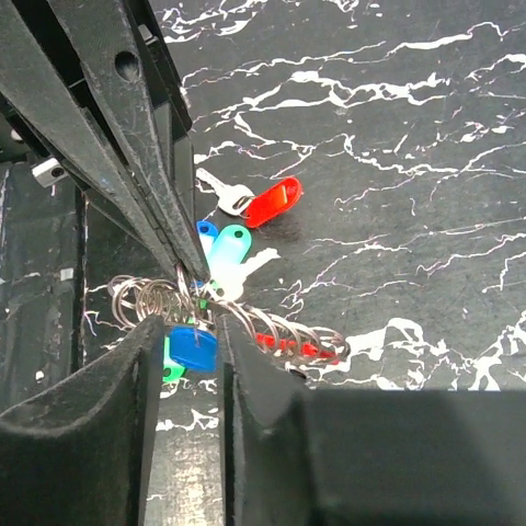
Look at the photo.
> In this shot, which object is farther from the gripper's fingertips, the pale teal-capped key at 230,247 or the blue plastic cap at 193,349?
the pale teal-capped key
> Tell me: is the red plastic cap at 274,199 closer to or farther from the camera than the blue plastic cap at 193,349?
farther
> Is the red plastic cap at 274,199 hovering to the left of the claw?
no
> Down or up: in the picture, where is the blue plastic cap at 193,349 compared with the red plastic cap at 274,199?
down
